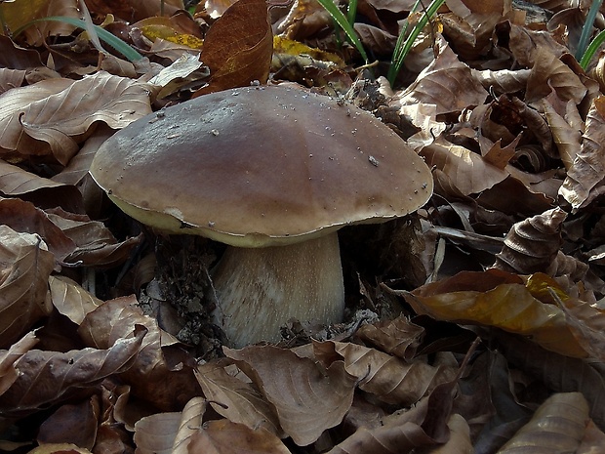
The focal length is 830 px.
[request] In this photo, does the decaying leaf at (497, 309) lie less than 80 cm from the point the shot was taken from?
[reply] yes
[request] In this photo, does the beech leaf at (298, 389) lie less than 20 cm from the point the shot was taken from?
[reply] no
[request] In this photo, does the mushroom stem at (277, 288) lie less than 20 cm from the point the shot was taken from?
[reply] no
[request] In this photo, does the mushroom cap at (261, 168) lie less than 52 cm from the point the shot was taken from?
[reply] yes
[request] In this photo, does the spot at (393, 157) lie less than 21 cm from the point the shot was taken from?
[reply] no
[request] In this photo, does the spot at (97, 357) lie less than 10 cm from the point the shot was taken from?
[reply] no
